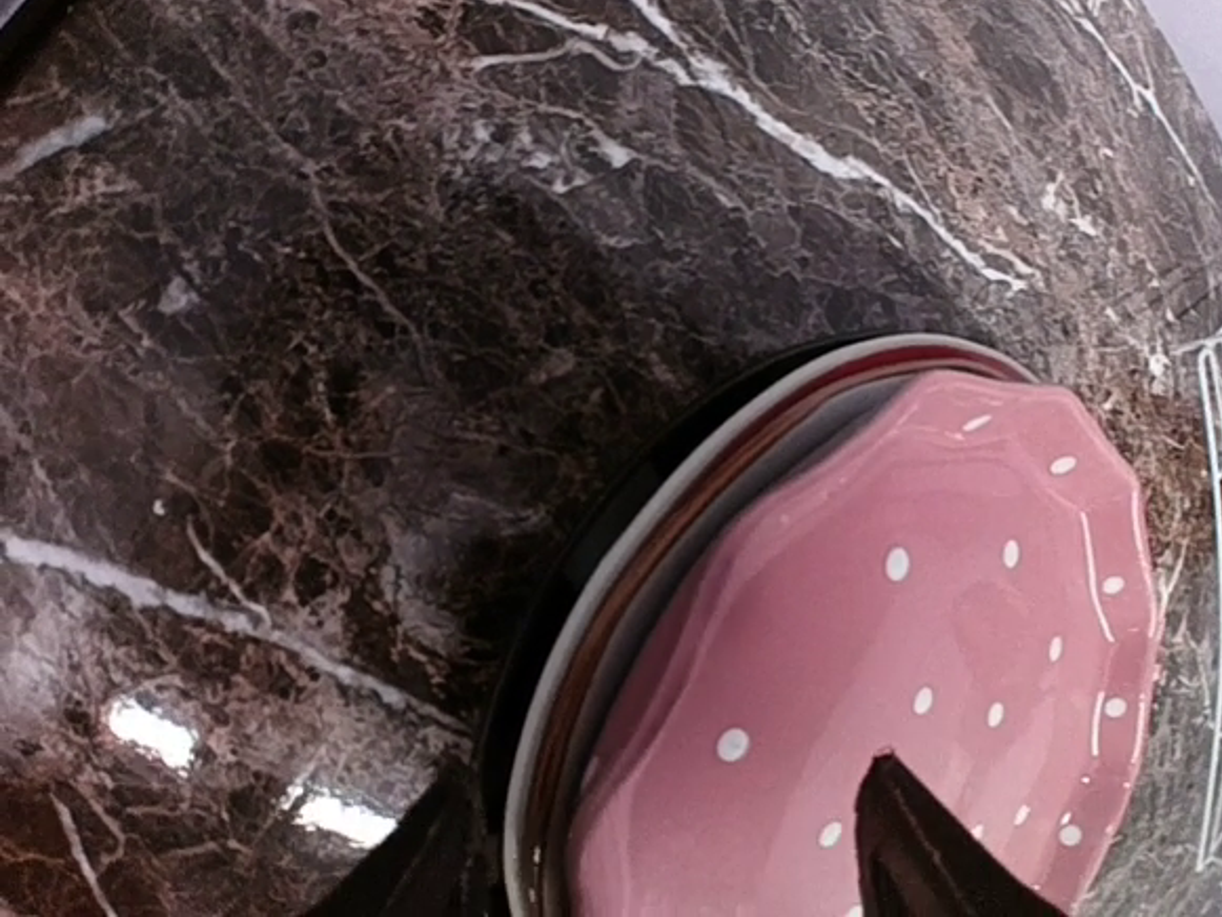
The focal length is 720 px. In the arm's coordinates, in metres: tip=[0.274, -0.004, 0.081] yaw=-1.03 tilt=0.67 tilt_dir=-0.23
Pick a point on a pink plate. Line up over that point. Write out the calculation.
Pink plate: at (937, 600)
Where the gripper would land: (625, 760)
Gap right in the picture ~ 0.077 m
Gap up in the picture ~ 0.016 m
Picture right, in the arm's axes = (cos(yaw), sin(yaw)) = (cos(-1.03), sin(-1.03)) = (0.515, -0.857)
Picture up, in the arm's axes = (-sin(yaw), cos(yaw)) = (0.857, 0.515)
Move = gap right * picture right + gap up * picture up = 0.077 * (0.515, -0.857) + 0.016 * (0.857, 0.515) = (0.053, -0.058) m
Target = tip + move = (0.274, -0.004) + (0.053, -0.058) = (0.327, -0.062) m
Distance to move = sqrt(0.053**2 + (-0.058)**2) = 0.079 m
Lined up to begin with (within 0.02 m)? 0.079 >= 0.02, so no
